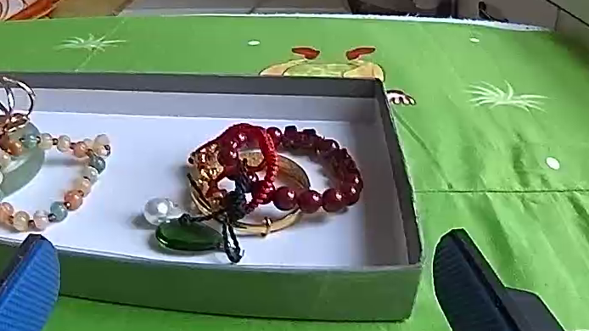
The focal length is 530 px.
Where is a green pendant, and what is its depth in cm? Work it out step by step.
Position in the image: (185, 237)
Opposite edges: (155, 234), (219, 234)
Span in the image = 219 - 155 = 64 px
Actual span: about 3.0 cm
Depth = focal length * actual span / span in the image = 530 * 3.0 / 64 = 24.8 cm
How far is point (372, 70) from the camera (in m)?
0.430
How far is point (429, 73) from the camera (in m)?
0.419
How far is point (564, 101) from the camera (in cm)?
36.8
